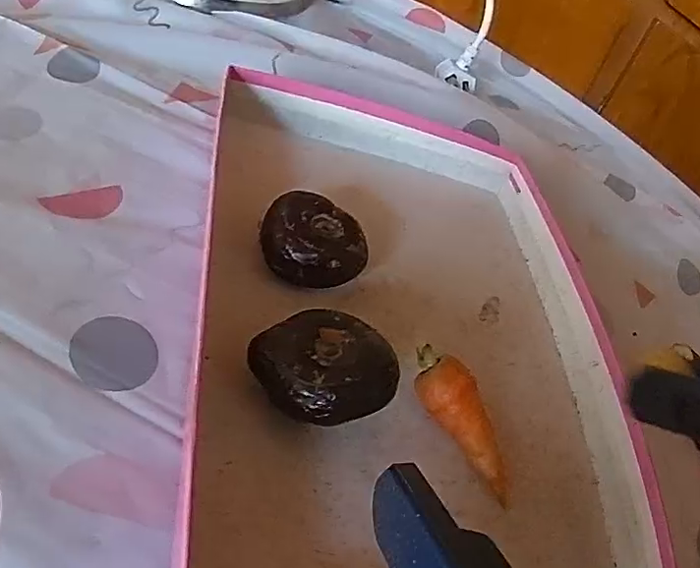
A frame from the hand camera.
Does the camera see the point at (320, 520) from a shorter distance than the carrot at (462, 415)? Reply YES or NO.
YES
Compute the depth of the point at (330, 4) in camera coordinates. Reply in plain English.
The camera is separated from the point at (330, 4) by 52.3cm.
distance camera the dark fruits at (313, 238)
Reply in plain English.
The picture puts the dark fruits at (313, 238) at a depth of 23.9cm.
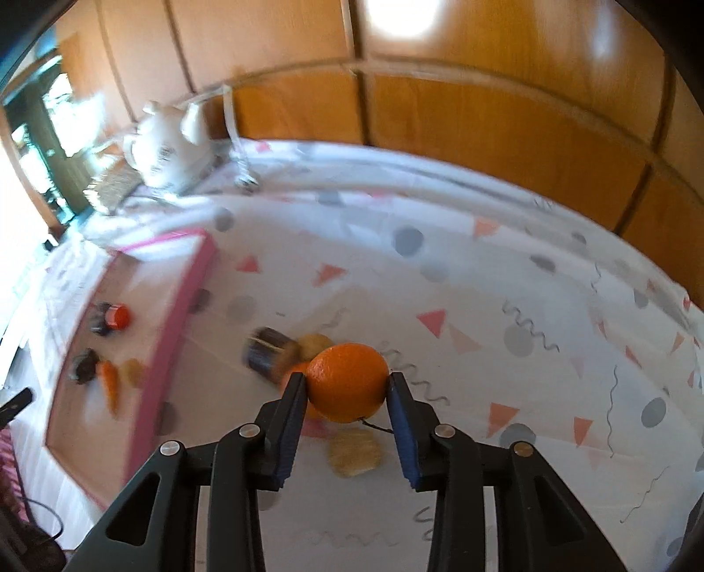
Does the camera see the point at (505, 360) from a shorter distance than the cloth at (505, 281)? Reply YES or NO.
YES
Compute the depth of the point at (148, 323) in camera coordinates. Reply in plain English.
The camera is separated from the point at (148, 323) by 23.4cm.
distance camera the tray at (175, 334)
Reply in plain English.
The picture puts the tray at (175, 334) at a depth of 21.1cm.
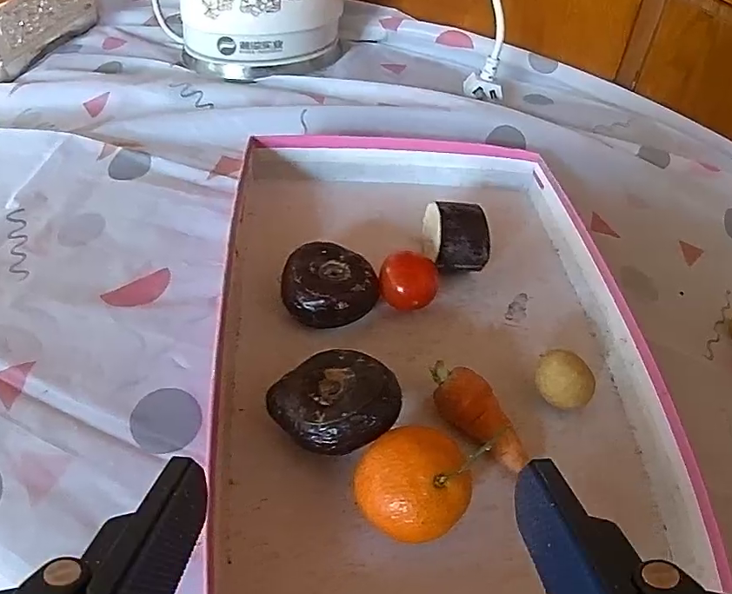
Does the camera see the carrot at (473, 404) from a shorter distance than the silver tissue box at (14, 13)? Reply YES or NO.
YES
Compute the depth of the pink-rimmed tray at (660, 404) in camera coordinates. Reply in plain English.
The camera is separated from the pink-rimmed tray at (660, 404) by 20.8cm.
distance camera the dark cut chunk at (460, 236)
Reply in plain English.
The picture puts the dark cut chunk at (460, 236) at a depth of 26.0cm.
